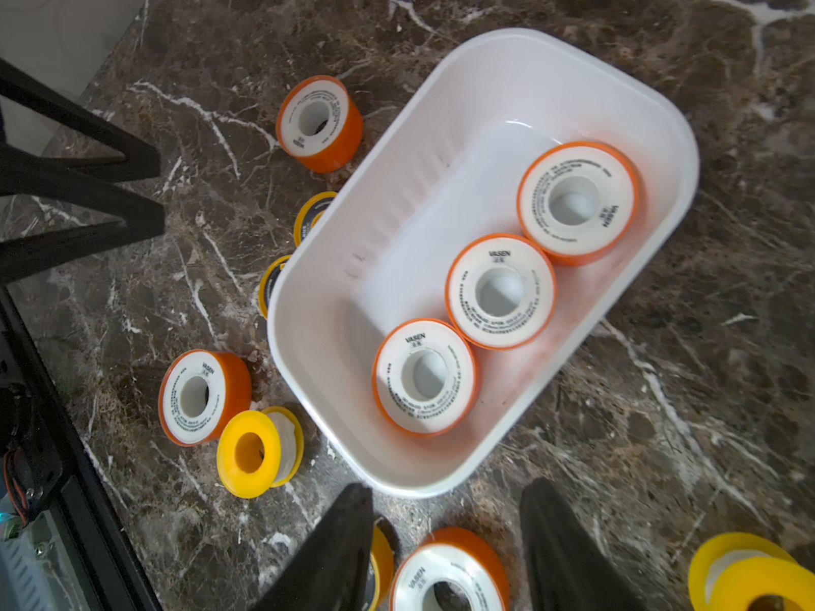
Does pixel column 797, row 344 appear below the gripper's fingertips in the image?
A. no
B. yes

A

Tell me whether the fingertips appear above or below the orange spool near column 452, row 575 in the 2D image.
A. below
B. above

B

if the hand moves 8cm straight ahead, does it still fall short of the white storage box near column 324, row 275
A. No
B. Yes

B

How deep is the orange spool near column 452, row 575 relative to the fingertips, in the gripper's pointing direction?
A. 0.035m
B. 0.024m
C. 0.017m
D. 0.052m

D

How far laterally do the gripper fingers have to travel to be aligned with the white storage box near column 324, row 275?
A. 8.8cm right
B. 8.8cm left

B

